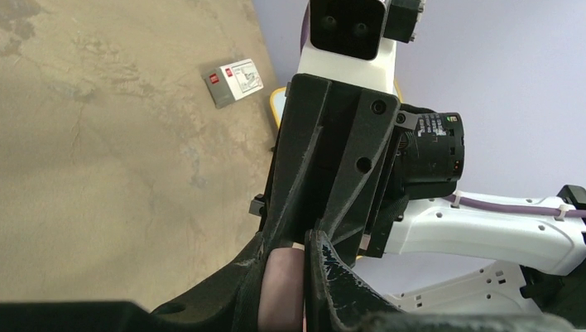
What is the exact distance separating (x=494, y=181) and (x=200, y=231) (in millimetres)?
586

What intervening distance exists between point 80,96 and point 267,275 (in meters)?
0.327

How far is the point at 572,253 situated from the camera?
11.79 inches

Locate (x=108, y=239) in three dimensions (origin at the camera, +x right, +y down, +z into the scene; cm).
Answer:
(-16.7, 6.7, 32.5)

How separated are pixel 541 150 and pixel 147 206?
27.58 inches

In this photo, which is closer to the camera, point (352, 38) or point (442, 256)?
point (352, 38)

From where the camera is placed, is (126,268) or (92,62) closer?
(126,268)

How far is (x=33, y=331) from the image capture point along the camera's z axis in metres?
0.033

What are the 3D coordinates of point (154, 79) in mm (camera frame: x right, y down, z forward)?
(-167, -105, 441)

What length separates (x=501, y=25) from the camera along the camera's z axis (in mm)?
660

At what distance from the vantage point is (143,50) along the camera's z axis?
1.437 feet

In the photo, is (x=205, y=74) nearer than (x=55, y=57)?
No

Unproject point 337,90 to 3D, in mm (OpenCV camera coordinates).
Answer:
(25, -42, 198)

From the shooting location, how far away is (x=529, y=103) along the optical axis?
66.1 centimetres

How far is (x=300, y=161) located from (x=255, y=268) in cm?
8.5

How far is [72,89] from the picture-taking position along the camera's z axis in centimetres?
34.0

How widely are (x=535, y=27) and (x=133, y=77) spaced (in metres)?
0.687

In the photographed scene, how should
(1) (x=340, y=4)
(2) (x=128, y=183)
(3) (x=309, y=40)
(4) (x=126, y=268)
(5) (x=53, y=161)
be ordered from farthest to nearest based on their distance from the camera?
(2) (x=128, y=183), (4) (x=126, y=268), (5) (x=53, y=161), (3) (x=309, y=40), (1) (x=340, y=4)

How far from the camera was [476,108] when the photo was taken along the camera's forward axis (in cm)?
69.5

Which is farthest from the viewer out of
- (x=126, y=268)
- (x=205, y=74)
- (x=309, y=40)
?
(x=205, y=74)

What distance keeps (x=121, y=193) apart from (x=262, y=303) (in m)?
0.319

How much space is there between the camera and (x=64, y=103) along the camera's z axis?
0.328 metres

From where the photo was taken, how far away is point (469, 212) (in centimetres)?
31.8
